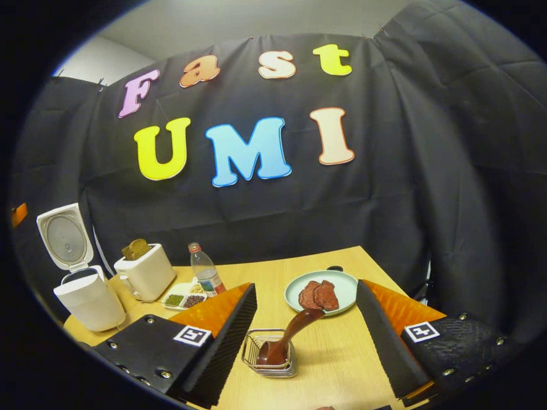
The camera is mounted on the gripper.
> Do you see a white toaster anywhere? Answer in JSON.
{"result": true}
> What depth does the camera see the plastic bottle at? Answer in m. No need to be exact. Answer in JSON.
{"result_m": 0.49}
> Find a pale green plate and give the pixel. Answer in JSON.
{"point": [341, 283]}
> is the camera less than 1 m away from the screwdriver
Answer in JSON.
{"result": null}
